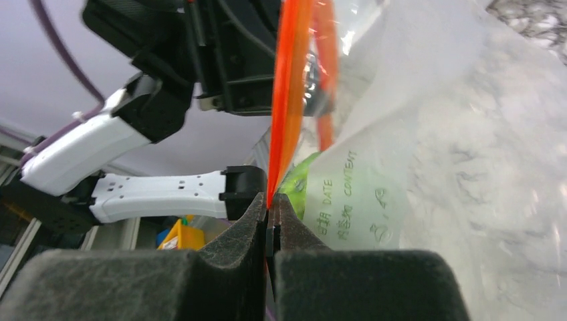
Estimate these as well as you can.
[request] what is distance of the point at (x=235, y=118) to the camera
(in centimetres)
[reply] 71.7cm
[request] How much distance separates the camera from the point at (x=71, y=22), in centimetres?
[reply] 51.9cm
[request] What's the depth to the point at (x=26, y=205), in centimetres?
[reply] 37.5cm
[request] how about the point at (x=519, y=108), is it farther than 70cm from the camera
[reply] no
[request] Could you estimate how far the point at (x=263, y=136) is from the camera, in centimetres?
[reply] 76.3cm
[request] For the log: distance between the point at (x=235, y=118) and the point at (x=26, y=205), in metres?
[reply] 0.437m
